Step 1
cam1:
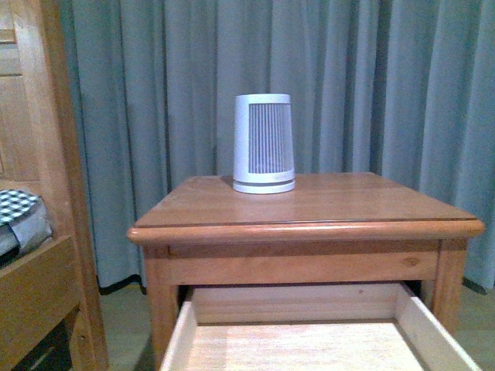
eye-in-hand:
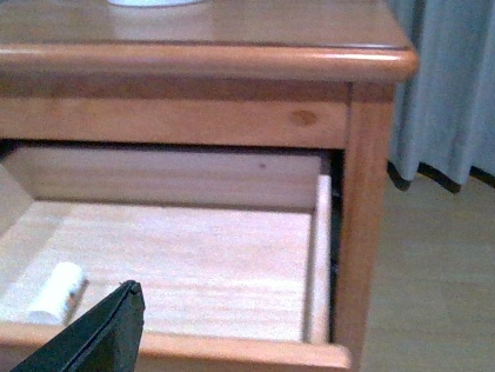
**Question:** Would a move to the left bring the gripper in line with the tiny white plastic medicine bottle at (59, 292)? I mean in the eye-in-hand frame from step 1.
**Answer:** yes

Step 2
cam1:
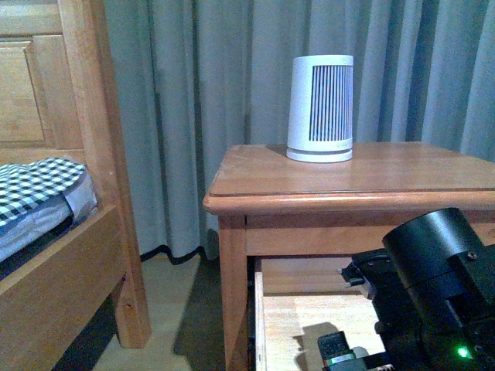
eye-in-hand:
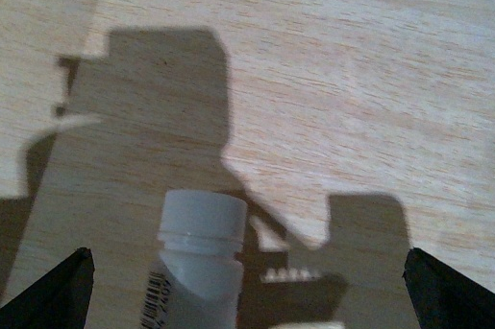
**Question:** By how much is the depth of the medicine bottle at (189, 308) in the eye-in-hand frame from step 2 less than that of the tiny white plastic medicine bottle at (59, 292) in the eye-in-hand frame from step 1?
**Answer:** 266 mm

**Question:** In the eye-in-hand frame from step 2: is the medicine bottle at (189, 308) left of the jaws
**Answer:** yes

